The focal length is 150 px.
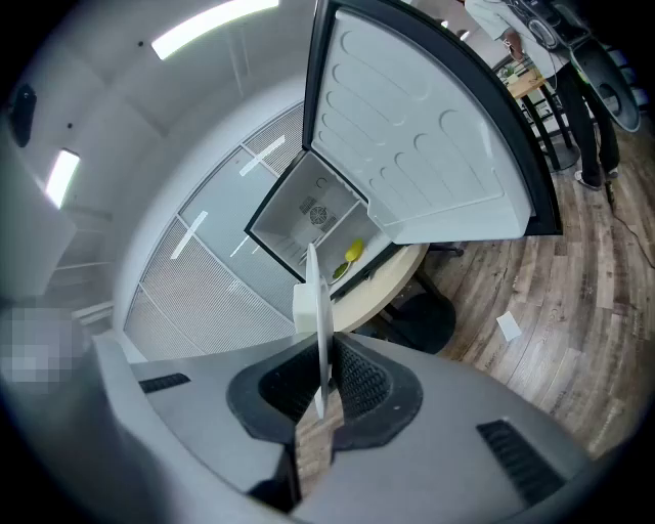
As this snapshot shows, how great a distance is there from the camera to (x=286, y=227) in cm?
76.1

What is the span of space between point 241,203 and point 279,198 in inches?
49.51

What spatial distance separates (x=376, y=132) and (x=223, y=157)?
79.36 inches

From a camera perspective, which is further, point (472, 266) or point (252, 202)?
point (252, 202)

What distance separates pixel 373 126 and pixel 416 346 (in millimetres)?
1189

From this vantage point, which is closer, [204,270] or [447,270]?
[447,270]

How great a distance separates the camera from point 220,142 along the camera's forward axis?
55.70 inches

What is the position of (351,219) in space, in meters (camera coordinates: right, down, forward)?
(0.105, -0.183, 0.702)

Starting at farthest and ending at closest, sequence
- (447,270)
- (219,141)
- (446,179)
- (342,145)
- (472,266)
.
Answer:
(219,141) → (447,270) → (472,266) → (342,145) → (446,179)

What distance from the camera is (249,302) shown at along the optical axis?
1560 millimetres

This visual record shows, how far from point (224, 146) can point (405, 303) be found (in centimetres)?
261.9

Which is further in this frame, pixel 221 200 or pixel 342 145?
pixel 221 200

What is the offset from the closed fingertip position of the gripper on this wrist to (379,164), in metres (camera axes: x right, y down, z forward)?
(0.116, -0.259, 0.191)

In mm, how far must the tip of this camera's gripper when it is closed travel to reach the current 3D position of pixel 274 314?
1702

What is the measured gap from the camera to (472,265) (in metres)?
0.923

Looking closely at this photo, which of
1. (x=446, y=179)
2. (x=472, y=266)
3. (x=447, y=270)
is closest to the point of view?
(x=446, y=179)

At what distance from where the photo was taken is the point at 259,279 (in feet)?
5.093

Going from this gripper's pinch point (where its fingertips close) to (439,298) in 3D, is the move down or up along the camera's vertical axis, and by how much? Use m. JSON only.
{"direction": "down", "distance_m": 0.222}

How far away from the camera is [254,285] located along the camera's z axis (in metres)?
1.551

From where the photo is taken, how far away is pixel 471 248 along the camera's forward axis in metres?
1.017

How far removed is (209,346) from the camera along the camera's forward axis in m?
1.563

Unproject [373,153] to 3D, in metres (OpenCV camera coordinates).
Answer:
(0.092, -0.222, 0.281)

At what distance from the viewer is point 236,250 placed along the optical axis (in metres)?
1.507

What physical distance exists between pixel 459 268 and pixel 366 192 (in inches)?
45.16

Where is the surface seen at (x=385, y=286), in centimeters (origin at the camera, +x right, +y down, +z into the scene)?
(17.3, 8.4, 45.5)

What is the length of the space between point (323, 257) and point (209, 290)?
157.8cm

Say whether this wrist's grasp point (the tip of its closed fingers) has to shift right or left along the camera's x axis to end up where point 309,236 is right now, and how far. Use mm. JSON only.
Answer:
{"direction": "left", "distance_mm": 91}
